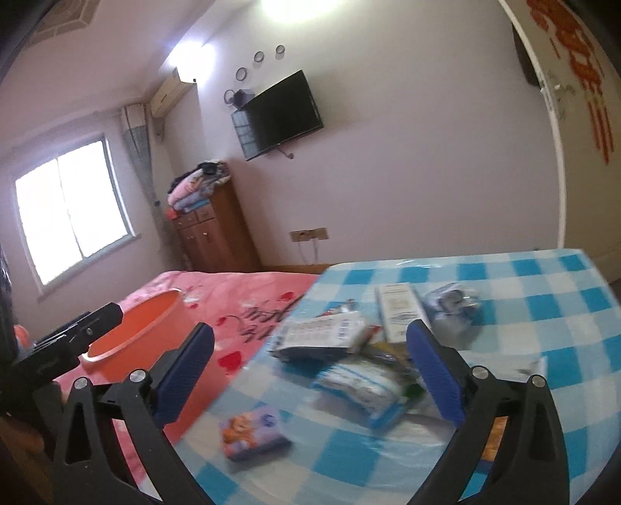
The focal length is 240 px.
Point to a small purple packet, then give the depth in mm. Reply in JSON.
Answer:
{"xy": [253, 432], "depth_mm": 195}

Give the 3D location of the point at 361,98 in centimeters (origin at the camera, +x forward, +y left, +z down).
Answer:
(116.2, -28.3, -93.7)

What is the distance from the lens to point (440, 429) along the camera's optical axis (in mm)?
159

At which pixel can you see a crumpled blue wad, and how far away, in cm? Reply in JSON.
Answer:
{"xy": [449, 302], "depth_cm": 24.5}

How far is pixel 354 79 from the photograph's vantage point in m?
1.12

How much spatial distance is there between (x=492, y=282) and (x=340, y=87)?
1.39m

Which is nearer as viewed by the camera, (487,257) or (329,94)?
(487,257)

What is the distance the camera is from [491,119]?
83.7cm

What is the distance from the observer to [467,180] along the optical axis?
1081 millimetres

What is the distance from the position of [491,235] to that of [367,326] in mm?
1328

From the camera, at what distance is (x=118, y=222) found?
2.10 metres

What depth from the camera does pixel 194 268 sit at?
256.4cm

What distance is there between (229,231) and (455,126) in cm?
190.2

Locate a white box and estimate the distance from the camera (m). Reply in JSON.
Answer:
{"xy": [400, 310], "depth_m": 0.296}

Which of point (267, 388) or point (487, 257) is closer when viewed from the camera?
point (267, 388)

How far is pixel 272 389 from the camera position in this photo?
0.916ft

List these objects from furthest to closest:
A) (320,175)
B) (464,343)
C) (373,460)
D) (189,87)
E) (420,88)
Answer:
(189,87)
(320,175)
(420,88)
(464,343)
(373,460)

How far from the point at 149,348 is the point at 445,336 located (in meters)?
0.37

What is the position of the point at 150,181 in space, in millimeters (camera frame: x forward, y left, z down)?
(2220, 1894, -887)

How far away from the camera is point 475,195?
109.0cm
